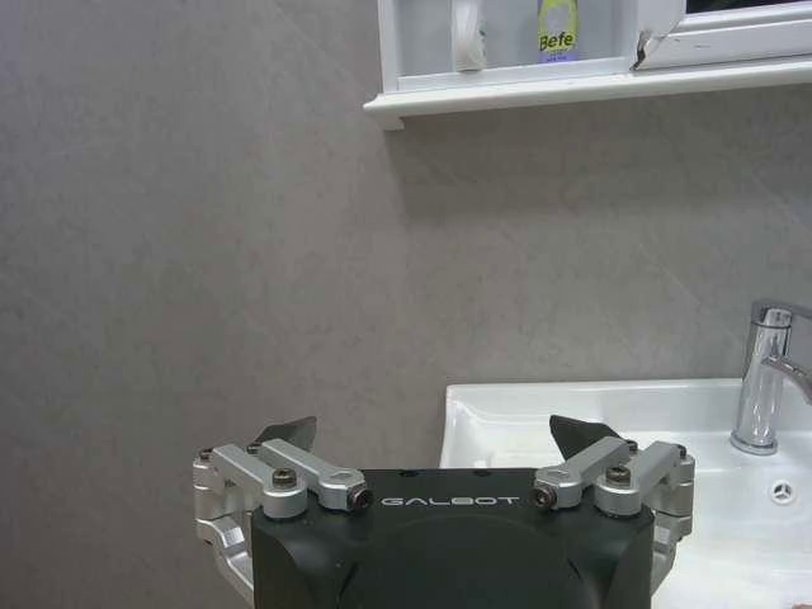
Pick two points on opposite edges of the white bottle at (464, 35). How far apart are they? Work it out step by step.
Physical size ≈ 3.6 cm
Endpoints: (452, 35), (484, 35)
Apparent size = 484 - 452 = 32 px
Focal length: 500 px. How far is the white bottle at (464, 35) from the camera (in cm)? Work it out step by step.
Depth = focal length × physical size / apparent size = 500 × 3.6 / 32 = 56.2 cm
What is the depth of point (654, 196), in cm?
65.6
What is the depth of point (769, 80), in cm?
51.8
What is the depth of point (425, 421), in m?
0.76
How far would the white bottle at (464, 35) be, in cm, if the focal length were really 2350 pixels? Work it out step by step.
Depth = focal length × physical size / apparent size = 2350 × 3.6 / 32 = 264.4 cm
